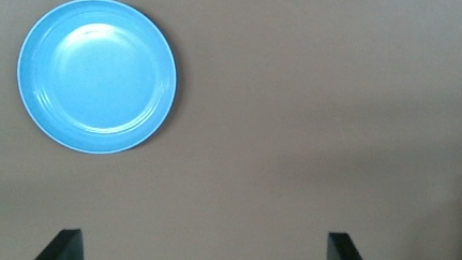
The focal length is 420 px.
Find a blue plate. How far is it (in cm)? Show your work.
Location: (97, 70)
Opposite edges: (25, 40), (168, 111)
Apparent size = sqrt((168 - 25)^2 + (111 - 40)^2) = 160 px
Real size ≈ 19.8 cm
Distance = focal length * real size / apparent size = 420 * 19.8 / 160 = 52.0 cm
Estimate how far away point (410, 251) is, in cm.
60.6
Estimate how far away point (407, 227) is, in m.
0.60
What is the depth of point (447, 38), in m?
0.56
